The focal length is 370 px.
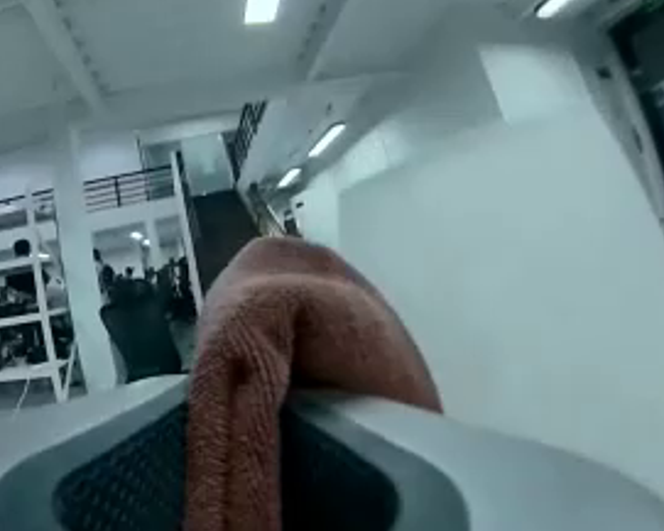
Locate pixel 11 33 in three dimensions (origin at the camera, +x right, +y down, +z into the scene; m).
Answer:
(-2.040, -1.496, 1.507)

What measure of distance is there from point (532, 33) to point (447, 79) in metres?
1.039

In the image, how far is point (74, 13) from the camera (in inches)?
63.94

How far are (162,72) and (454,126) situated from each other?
2792 mm

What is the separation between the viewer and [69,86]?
2.364m

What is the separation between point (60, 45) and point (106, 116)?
1.106m

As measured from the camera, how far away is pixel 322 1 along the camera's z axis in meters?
2.418

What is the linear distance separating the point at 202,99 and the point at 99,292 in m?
1.995

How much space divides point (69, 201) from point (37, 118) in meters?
0.902

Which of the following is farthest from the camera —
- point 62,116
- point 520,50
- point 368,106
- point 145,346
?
point 368,106

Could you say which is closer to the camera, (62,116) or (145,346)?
(145,346)

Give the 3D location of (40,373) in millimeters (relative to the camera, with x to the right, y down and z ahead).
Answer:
(-1969, 854, 2077)

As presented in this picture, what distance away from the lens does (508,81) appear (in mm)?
3002

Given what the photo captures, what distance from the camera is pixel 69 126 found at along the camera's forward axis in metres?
2.588

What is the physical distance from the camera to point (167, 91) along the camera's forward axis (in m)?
2.911

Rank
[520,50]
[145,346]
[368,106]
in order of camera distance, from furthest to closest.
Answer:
1. [368,106]
2. [520,50]
3. [145,346]

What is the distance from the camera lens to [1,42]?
5.052 ft

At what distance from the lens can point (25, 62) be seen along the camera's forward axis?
1832mm

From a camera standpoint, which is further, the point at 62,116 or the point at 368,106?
the point at 368,106

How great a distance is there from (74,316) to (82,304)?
120 millimetres

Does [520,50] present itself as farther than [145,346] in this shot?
Yes

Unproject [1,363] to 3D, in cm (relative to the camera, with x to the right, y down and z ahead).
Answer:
(-256.3, 92.5, 222.7)

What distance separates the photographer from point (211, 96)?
3.056 meters
